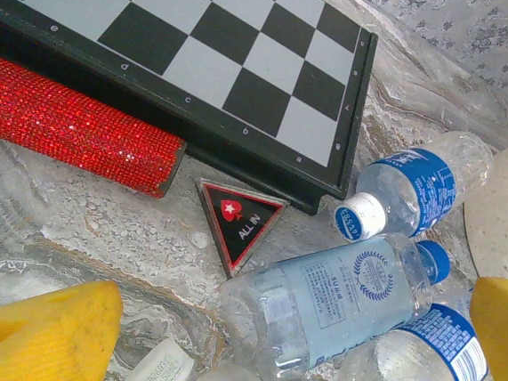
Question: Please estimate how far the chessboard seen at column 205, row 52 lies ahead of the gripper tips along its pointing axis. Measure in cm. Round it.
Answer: 17

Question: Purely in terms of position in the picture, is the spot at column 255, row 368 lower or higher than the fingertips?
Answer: lower

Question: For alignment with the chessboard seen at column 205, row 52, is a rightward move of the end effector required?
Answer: no

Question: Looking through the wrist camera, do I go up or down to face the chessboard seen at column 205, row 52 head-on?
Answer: up

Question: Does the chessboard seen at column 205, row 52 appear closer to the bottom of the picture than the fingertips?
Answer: no

